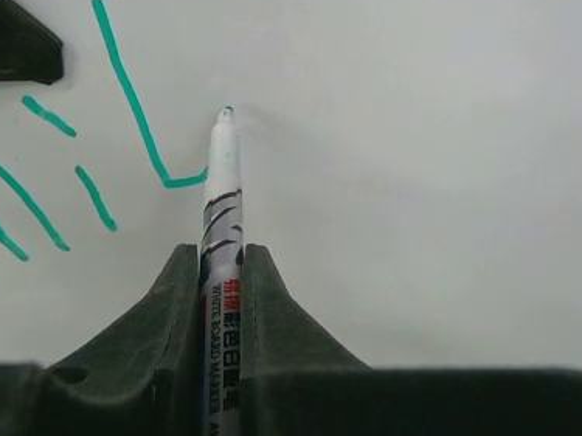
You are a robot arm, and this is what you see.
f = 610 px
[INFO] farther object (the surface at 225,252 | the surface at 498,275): the surface at 498,275
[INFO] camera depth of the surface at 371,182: 8 in
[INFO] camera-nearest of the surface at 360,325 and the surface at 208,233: the surface at 208,233
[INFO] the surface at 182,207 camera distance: 8 in
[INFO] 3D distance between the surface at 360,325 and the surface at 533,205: 3 in
